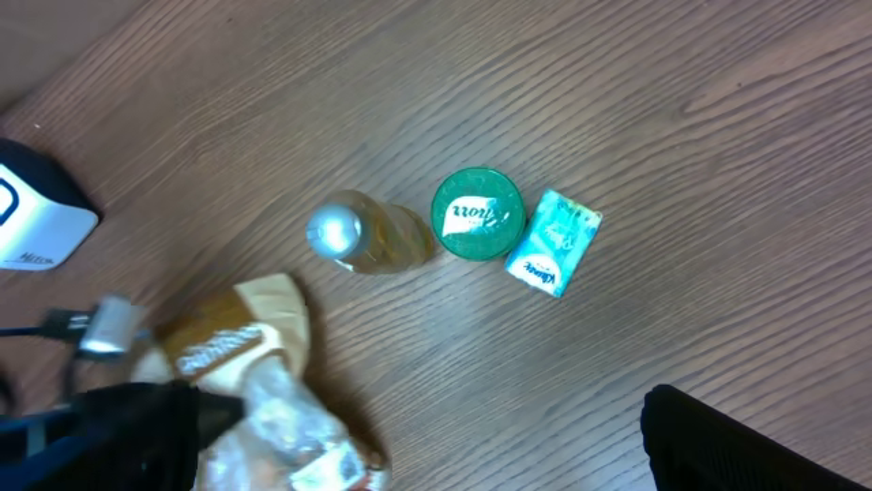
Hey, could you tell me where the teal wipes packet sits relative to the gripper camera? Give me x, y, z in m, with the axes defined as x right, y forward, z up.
0.088, 0.352, -0.014
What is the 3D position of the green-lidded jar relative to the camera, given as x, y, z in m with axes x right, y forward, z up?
0.031, 0.299, 0.022
